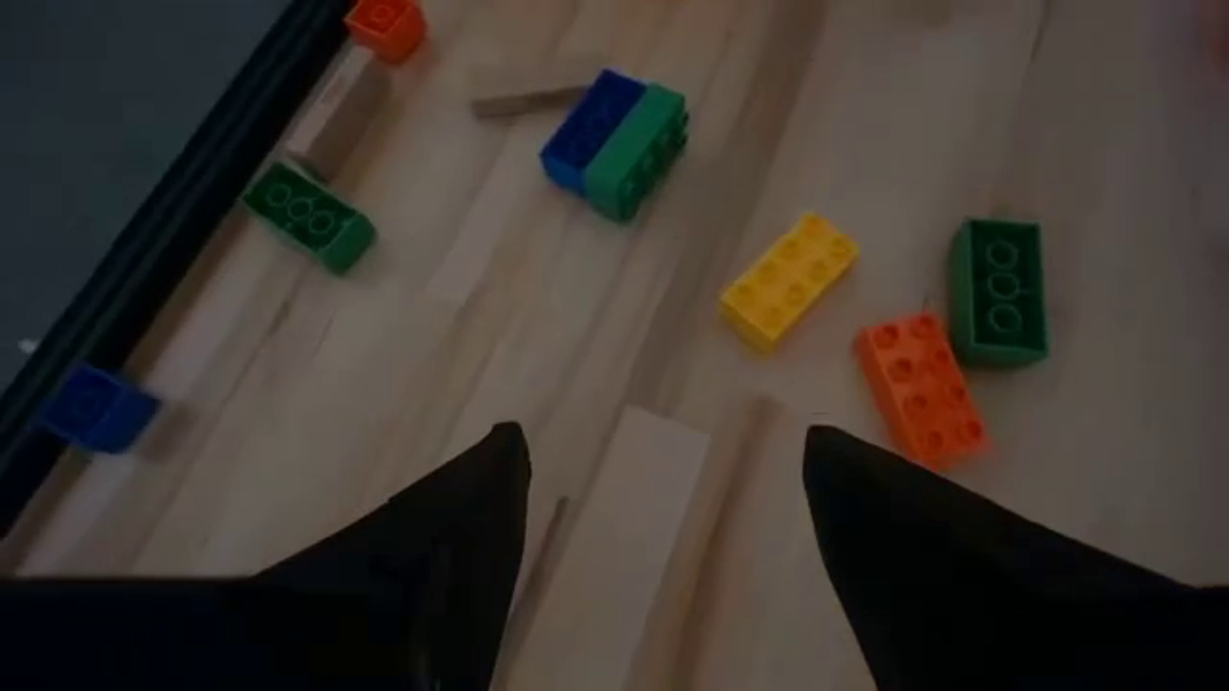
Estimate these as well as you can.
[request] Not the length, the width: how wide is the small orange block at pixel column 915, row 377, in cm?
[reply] 3.6
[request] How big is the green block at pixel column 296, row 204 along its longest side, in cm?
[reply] 6.7
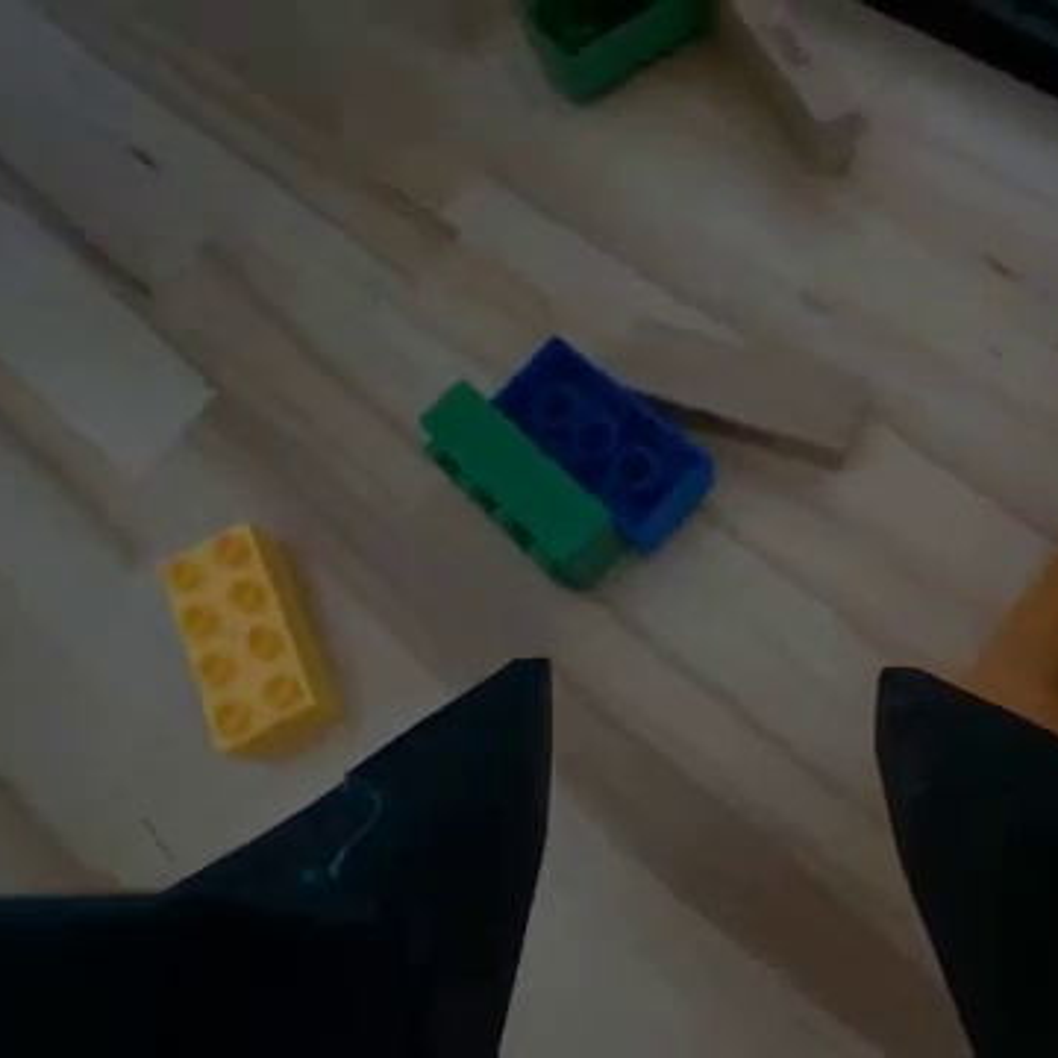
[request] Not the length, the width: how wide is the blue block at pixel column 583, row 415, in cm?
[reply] 3.0
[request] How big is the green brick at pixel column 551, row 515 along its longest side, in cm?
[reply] 6.9
